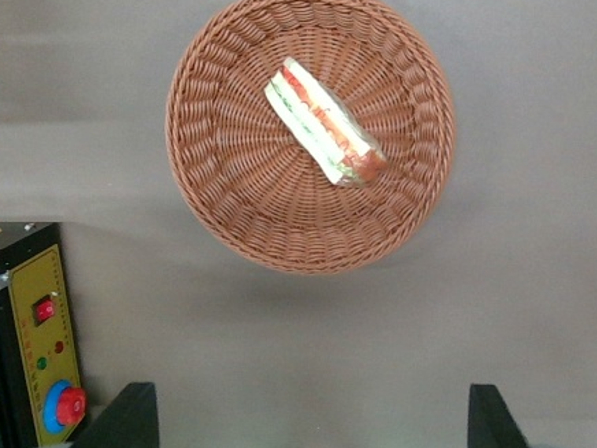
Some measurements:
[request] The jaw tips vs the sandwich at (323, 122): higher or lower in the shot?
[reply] lower
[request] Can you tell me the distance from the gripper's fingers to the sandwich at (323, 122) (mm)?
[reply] 357 mm
